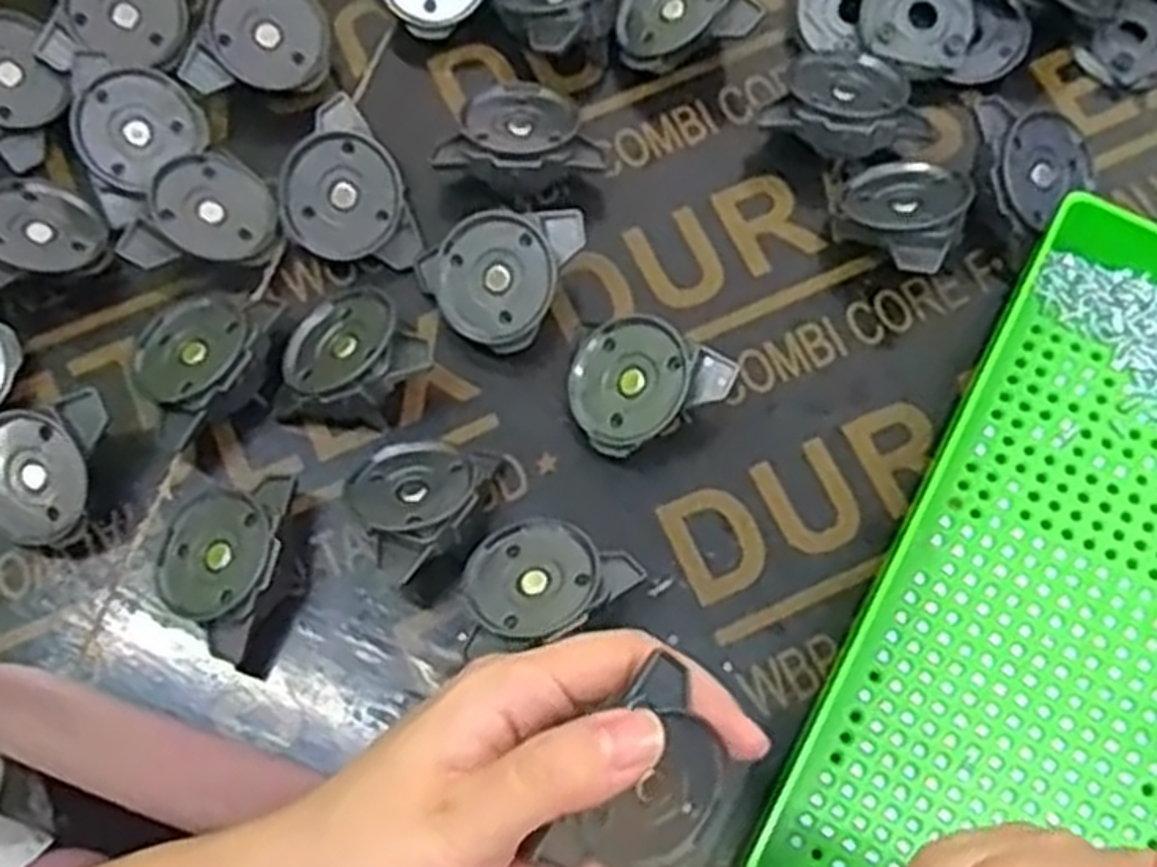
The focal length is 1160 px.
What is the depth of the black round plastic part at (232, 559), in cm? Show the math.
Endpoints: (277, 474), (216, 657)
True size ≈ 6.2 cm
Size in the image = √((277 - 216)² + (657 - 474)²) = 193 px
Distance from the camera = focal length × true size / size in the image = 1160 × 6.2 / 193 = 37.3 cm
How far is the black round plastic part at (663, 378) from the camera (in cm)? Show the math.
Endpoints: (589, 445), (734, 360)
True size ≈ 5.6 cm
Size in the image = √((734 - 589)² + (445 - 360)²) = 168 px
Distance from the camera = focal length × true size / size in the image = 1160 × 5.6 / 168 = 38.7 cm
